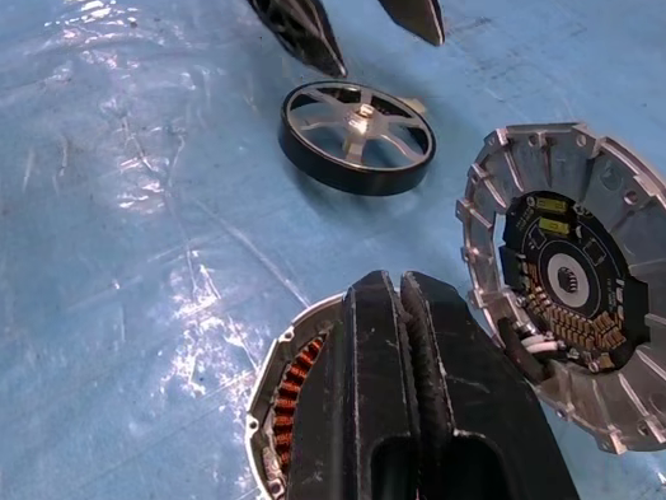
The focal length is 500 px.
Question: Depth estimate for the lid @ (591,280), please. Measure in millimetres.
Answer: Approx. 135 mm

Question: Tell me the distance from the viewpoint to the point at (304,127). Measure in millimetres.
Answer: Approx. 252 mm

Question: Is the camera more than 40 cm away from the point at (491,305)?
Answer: No

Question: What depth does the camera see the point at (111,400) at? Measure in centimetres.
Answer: Approx. 20.6 cm

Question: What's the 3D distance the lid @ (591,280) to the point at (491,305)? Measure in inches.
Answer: Approx. 1.9 in

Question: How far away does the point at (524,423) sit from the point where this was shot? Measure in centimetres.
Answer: Approx. 6.2 cm

